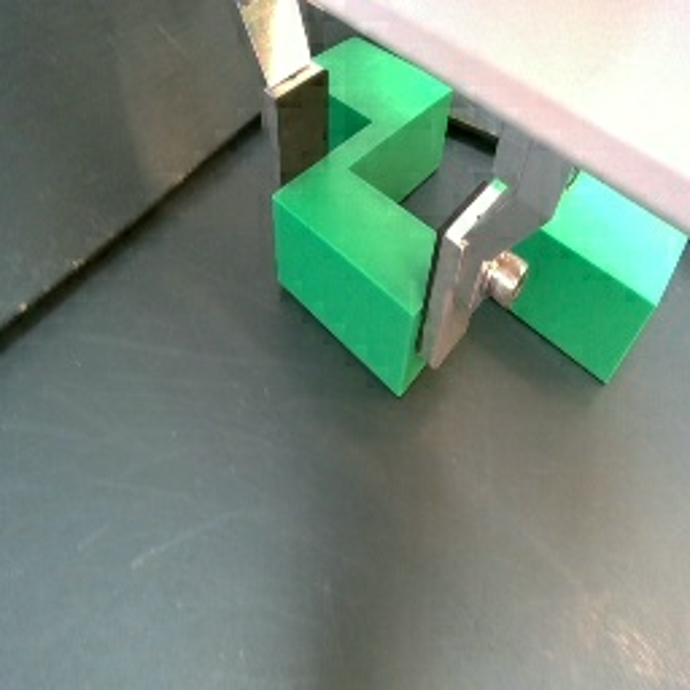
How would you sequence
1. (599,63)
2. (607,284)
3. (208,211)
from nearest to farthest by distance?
1. (599,63)
2. (607,284)
3. (208,211)

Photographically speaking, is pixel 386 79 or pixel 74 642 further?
pixel 386 79

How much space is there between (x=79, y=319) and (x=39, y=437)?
0.128 feet

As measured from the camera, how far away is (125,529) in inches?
4.69

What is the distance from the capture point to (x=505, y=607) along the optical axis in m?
0.111

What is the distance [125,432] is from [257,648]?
0.219ft

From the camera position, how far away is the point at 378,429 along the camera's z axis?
13.7cm

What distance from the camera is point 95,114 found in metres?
0.168

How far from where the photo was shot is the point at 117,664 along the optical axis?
103 mm

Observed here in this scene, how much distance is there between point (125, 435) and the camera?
13.4cm

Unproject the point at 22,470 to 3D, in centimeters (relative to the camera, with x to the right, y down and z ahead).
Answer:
(-9.6, 2.8, 12.7)

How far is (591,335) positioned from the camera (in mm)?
153

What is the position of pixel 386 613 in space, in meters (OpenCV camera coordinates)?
(0.013, 0.052, 0.110)

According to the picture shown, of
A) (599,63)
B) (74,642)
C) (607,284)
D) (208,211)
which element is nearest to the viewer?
(599,63)

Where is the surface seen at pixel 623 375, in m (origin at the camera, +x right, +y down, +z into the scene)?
(0.103, 0.008, 0.151)

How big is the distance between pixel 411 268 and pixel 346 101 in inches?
3.45

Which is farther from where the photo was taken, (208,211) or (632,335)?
(208,211)

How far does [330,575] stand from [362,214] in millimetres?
91

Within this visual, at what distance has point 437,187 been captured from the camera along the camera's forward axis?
0.679ft

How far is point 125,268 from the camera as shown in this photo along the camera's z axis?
6.78 inches

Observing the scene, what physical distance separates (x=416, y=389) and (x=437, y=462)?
0.071 ft

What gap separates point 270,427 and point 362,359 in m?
0.036

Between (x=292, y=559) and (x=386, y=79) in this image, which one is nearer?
(x=292, y=559)
